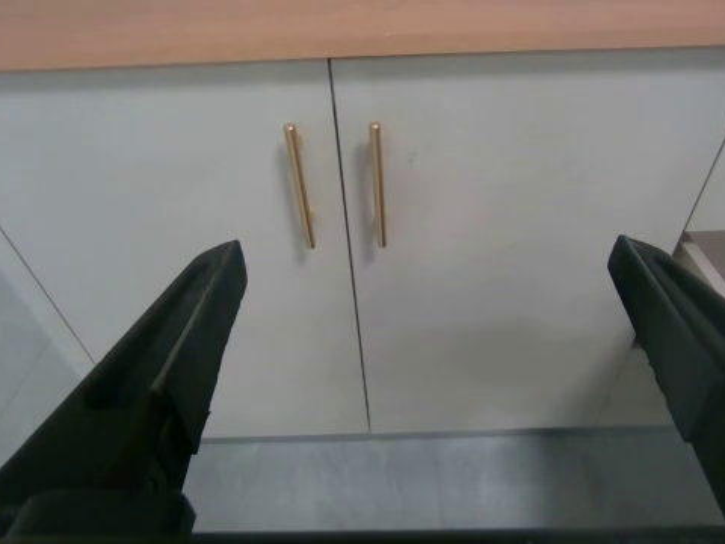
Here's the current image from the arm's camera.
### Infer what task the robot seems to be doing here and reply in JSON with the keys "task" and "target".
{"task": "opening a cabinet", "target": "door handle"}

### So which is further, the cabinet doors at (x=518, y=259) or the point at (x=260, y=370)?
The point at (x=260, y=370).

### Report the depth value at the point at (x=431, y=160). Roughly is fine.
514 mm.

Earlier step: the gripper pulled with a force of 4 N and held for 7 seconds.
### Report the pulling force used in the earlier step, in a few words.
4 N

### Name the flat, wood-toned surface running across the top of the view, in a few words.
A countertop

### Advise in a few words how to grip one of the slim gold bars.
Close the jaws around its middle

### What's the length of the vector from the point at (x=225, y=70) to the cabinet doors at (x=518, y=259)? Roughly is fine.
390 mm.

